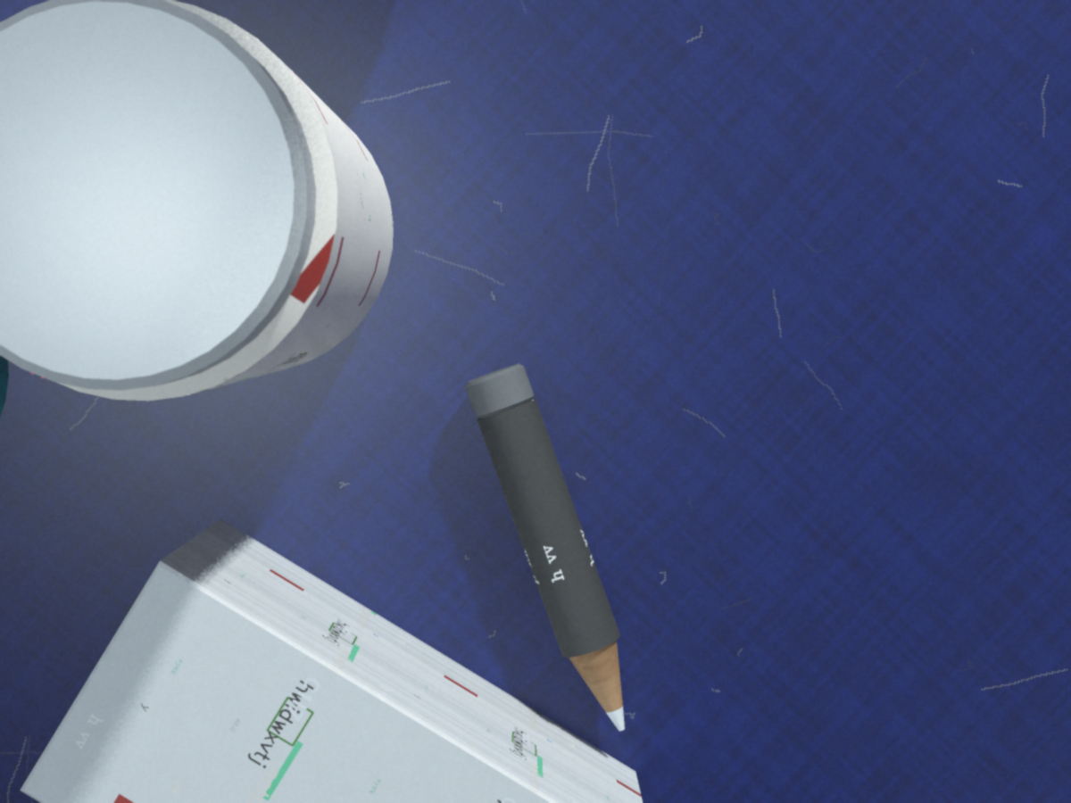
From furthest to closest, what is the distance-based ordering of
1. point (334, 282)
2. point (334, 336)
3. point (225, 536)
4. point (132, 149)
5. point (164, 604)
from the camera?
point (225, 536)
point (334, 336)
point (164, 604)
point (334, 282)
point (132, 149)

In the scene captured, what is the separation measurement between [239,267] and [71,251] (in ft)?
0.096

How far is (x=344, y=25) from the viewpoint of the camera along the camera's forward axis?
1.296ft

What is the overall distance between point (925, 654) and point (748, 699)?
0.164ft

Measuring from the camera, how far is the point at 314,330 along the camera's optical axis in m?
0.314

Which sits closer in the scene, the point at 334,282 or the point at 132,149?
the point at 132,149

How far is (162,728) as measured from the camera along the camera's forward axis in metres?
0.338

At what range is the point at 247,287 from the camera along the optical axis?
0.848 feet

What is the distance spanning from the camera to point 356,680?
1.110ft

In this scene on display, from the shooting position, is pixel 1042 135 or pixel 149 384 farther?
pixel 1042 135

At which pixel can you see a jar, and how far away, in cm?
(173, 203), 25.8 cm

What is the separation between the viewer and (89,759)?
33.8 cm

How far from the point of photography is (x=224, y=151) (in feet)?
0.843

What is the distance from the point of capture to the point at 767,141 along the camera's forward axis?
1.304ft

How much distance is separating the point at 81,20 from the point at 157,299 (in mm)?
49

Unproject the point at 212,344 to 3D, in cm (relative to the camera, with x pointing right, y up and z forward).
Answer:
(-5.6, 1.0, 25.9)

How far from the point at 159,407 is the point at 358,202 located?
11.9 cm

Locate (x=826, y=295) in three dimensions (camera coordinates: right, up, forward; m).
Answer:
(0.079, 0.029, 0.400)
